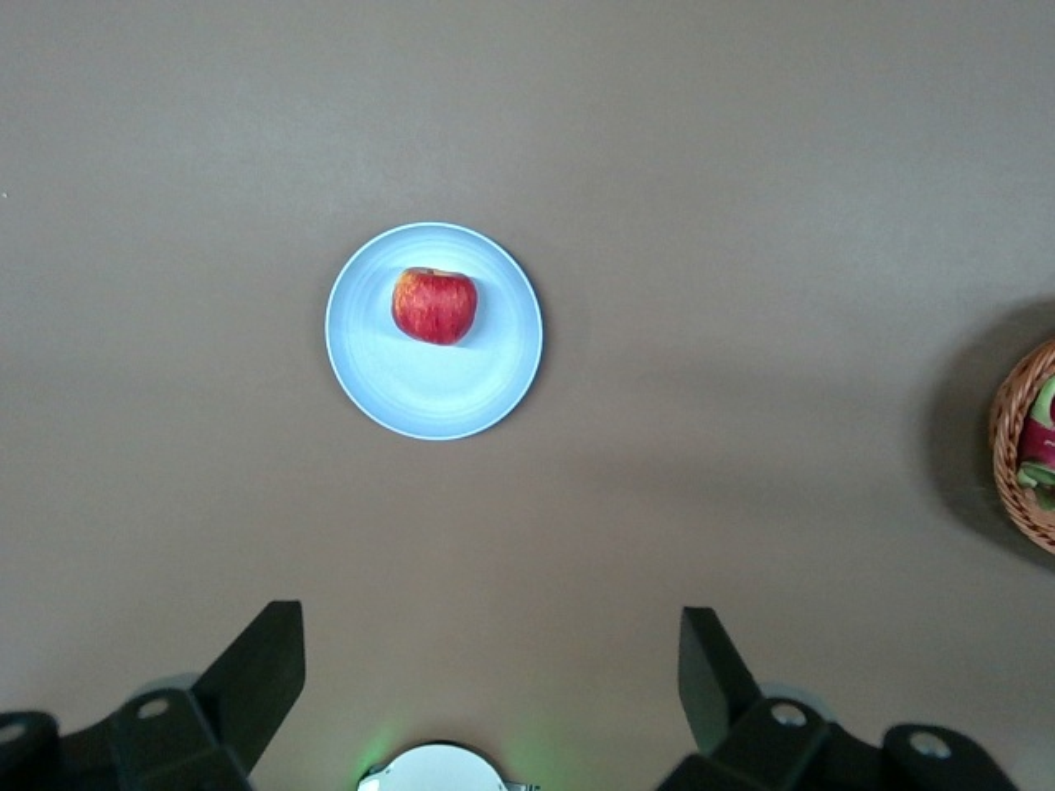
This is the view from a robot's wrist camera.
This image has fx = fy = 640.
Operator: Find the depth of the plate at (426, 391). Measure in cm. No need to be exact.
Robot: 61 centimetres
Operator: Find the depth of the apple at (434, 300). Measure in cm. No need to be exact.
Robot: 53 centimetres
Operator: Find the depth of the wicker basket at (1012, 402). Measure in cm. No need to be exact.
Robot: 54 centimetres
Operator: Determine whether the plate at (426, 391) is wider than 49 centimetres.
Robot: No
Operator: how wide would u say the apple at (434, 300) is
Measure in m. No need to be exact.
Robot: 0.07 metres
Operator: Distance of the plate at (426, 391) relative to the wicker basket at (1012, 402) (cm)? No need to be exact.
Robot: 52 centimetres
